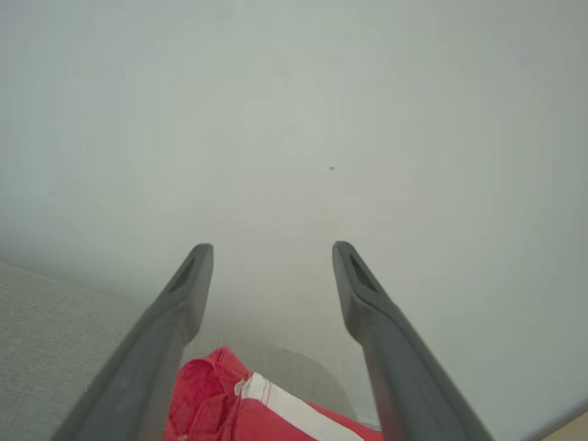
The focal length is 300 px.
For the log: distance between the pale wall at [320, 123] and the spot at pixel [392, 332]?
My estimate is 34.3 centimetres.

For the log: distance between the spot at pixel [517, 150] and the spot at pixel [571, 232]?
My estimate is 17.3 centimetres.

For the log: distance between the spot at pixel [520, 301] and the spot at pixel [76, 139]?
My estimate is 71.2 centimetres.

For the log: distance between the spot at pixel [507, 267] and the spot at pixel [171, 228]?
My estimate is 52.1 centimetres.

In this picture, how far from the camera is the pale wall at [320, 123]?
Depth: 38.2 centimetres.

